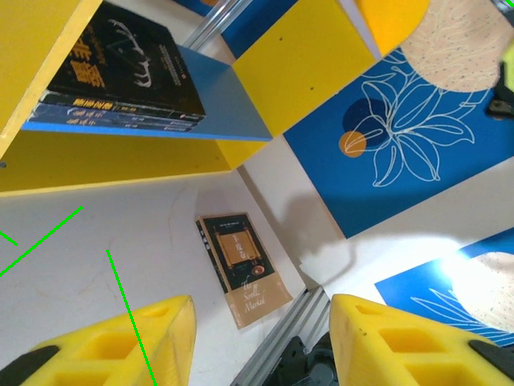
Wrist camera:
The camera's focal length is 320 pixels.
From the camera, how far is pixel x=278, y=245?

76.7 cm.

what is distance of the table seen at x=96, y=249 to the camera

41.3 cm.

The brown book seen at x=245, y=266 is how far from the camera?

60.4 cm.

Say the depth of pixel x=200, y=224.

57.8 cm.

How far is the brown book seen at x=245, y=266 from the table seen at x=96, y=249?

27.6 cm.

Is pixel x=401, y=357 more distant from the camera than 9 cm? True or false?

False.

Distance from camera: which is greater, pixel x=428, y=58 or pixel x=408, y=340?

Pixel x=428, y=58.

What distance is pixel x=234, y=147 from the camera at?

75.2 cm.

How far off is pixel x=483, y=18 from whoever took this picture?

59.1 cm.

